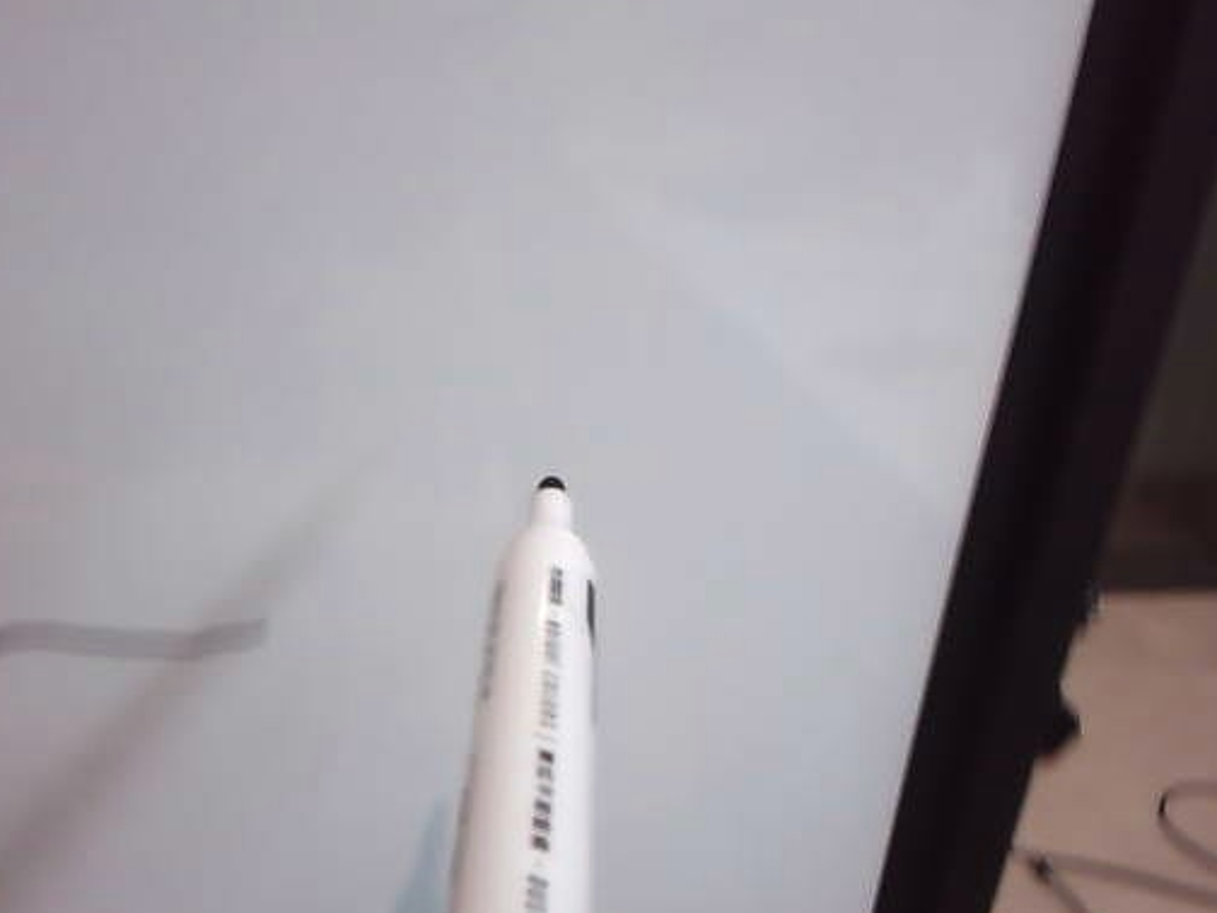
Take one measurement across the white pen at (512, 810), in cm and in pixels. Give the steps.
Real size ≈ 1.4 cm
Endpoints: (461, 803), (590, 821)
Size in the image = √((590 − 461)² + (821 − 803)²) = 130 px
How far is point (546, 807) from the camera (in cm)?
11.6
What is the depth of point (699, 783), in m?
0.363
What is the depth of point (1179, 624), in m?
2.415
